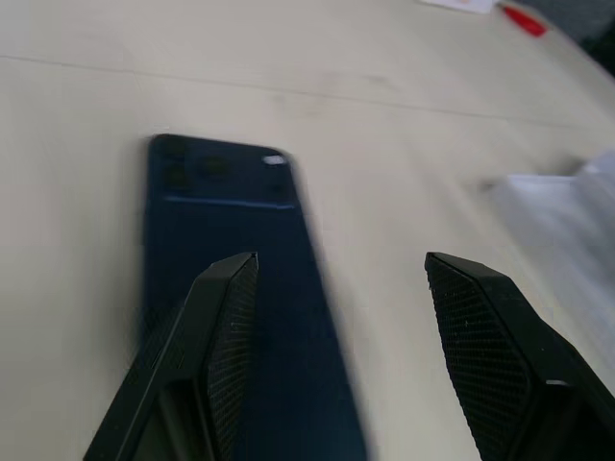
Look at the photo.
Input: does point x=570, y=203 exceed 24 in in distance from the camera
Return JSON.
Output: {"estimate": false}
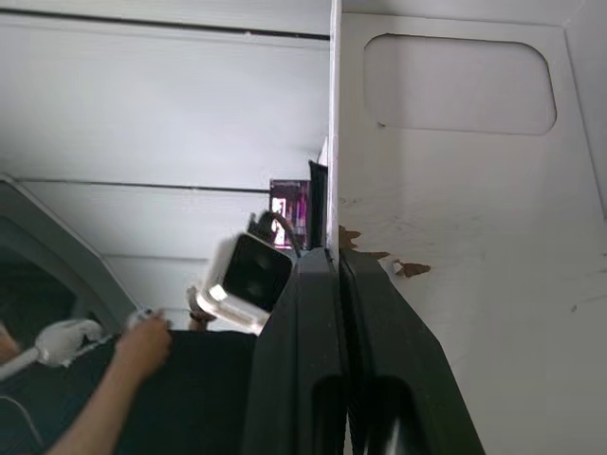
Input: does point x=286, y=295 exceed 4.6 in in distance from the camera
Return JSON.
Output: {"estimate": false}
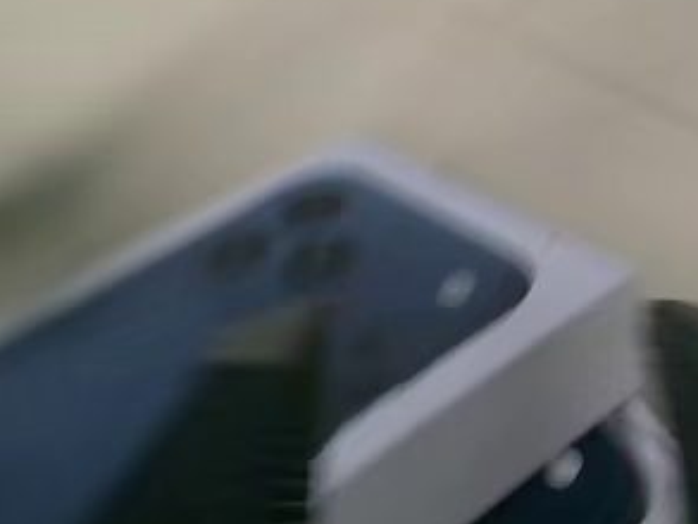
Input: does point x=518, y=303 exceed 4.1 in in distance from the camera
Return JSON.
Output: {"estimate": true}
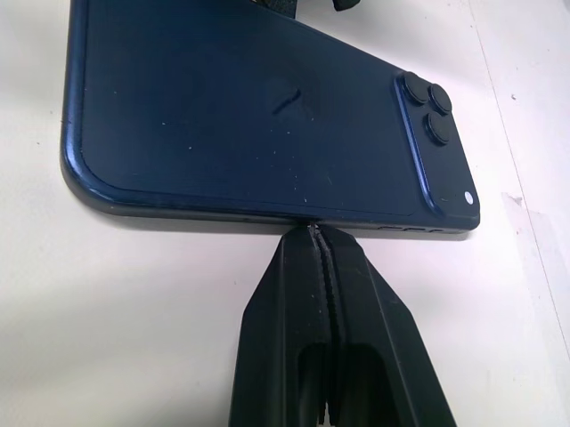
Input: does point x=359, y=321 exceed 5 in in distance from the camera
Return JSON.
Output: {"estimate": false}
